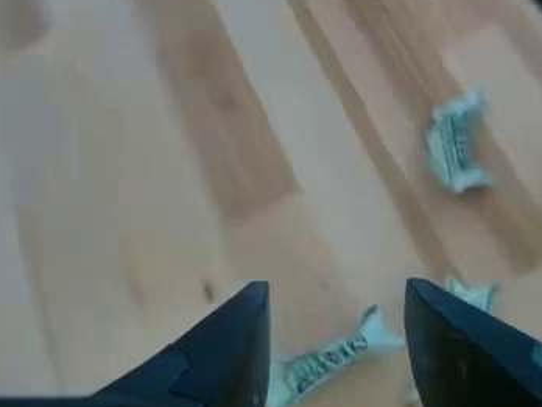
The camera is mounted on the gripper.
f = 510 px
Measured in the wrist cam image, the small wrapper near x=454, y=166's vertical distance from the end effector's aim line is 0.3 cm up.
The depth of the small wrapper near x=454, y=166 is 21.2 cm.
The horizontal offset in the image from the tool tip to the small wrapper near x=454, y=166 is 5.6 cm to the right.
